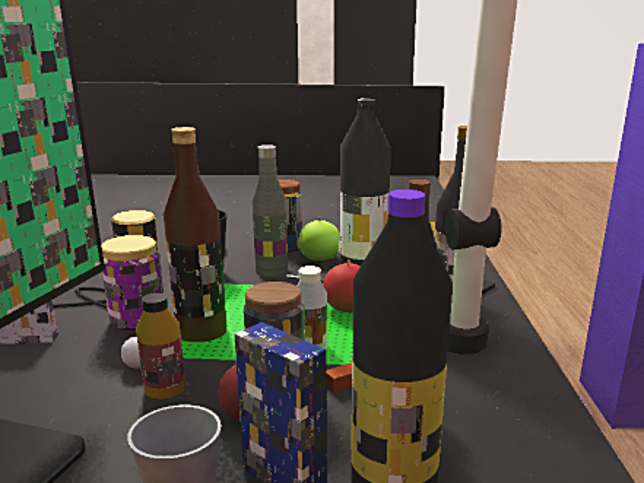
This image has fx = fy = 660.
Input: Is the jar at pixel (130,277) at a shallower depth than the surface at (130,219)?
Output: Yes
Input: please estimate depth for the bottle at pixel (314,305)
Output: 90.0 cm
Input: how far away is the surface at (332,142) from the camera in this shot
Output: 192.1 cm
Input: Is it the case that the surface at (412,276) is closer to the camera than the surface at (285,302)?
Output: Yes
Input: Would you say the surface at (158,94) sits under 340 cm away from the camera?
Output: Yes
